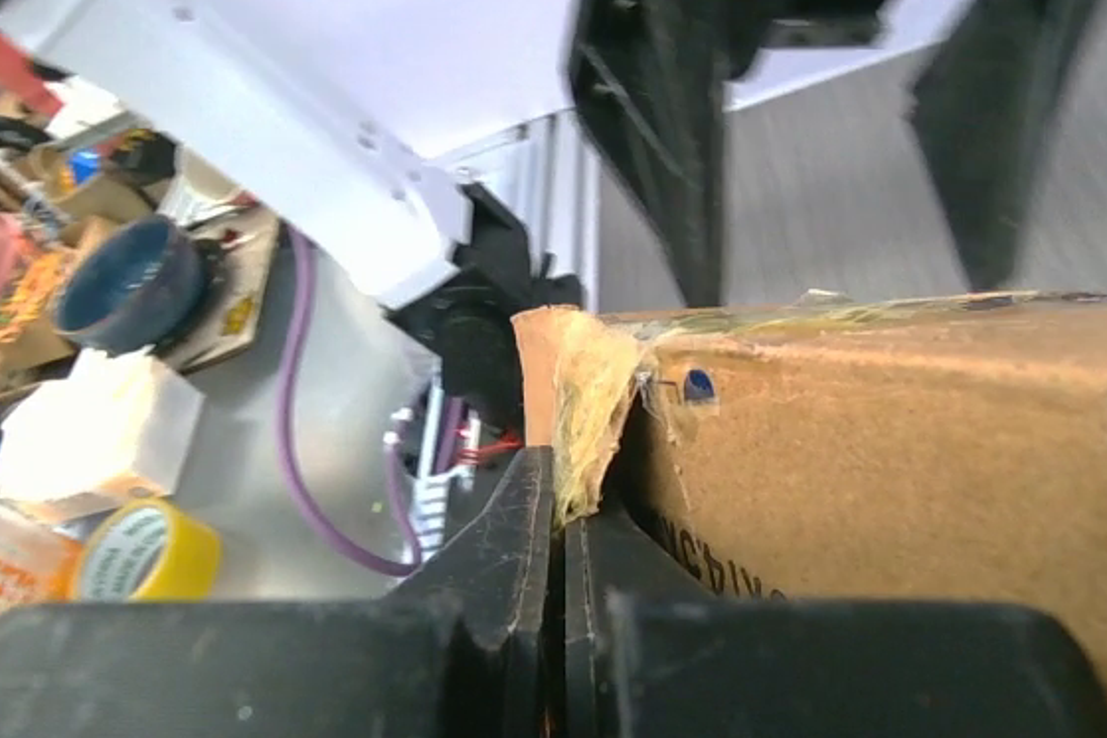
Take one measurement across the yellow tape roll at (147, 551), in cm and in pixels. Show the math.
Actual span ≈ 9.7 cm
Opposite edges: (85, 550), (220, 550)
Span in the image = 220 − 85 = 135 px
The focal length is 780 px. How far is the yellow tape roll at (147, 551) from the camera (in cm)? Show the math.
Depth = focal length × actual span ÷ span in the image = 780 × 9.7 ÷ 135 = 56.0 cm
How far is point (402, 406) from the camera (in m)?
0.564
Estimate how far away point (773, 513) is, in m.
0.084
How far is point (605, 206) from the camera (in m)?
0.598
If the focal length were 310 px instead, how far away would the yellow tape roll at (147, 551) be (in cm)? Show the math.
Depth = focal length × actual span ÷ span in the image = 310 × 9.7 ÷ 135 = 22.3 cm
